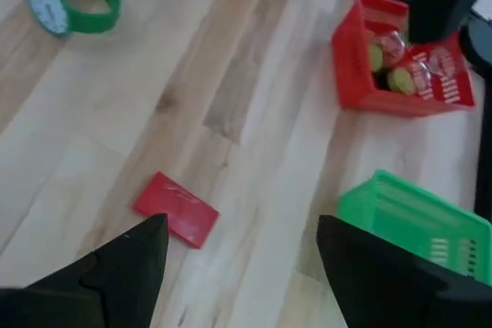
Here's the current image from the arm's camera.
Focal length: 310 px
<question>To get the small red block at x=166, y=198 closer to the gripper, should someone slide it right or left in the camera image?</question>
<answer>right</answer>
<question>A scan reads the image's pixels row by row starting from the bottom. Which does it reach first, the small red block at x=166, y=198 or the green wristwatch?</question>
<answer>the small red block</answer>
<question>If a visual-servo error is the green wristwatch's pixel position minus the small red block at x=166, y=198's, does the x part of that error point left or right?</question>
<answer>left</answer>
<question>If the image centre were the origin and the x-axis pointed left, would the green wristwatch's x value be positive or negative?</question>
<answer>positive</answer>
